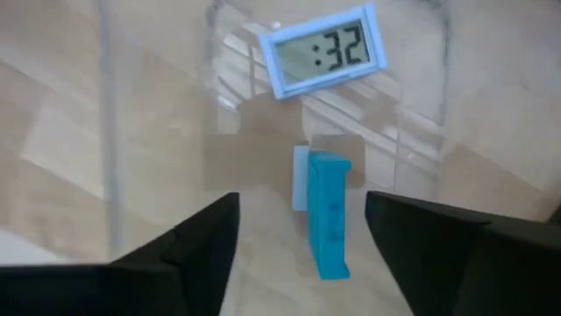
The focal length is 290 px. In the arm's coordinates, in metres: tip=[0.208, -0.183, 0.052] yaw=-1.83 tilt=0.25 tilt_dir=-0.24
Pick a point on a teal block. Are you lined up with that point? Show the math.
Teal block: pixel (327, 213)
Spot straight below the gripper: (297, 174)
Error right in the picture ≈ 0.013 m
Error up in the picture ≈ -0.014 m
Picture right, in the arm's axes = (cos(yaw), sin(yaw)) = (cos(-1.83), sin(-1.83)) = (-0.256, -0.967)
Picture up, in the arm's axes = (-sin(yaw), cos(yaw)) = (0.967, -0.256)
Move = error right × picture right + error up × picture up = 0.013 × (-0.256, -0.967) + (-0.014) × (0.967, -0.256) = (-0.017, -0.009) m
New position = tip + move = (0.208, -0.183) + (-0.017, -0.009) = (0.191, -0.192) m
Distance to move = √((-0.017)² + (-0.009)²) = 0.019 m
Lined up (within 0.02 m)? 0.019 < 0.02, so yes
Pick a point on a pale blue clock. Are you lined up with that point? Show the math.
Pale blue clock: pixel (326, 50)
Spot straight below the gripper: (297, 174)
Error right in the picture ≈ 0.015 m
Error up in the picture ≈ 0.070 m
Picture right, in the arm's axes = (cos(yaw), sin(yaw)) = (cos(-1.83), sin(-1.83)) = (-0.256, -0.967)
Picture up, in the arm's axes = (-sin(yaw), cos(yaw)) = (0.967, -0.256)
Move = error right × picture right + error up × picture up = 0.015 × (-0.256, -0.967) + 0.070 × (0.967, -0.256) = (0.064, -0.032) m
New position = tip + move = (0.208, -0.183) + (0.064, -0.032) = (0.272, -0.215) m
Distance to move = √(0.064² + (-0.032)²) = 0.072 m
Lined up (within 0.02 m)? 0.072 ≥ 0.02, so no
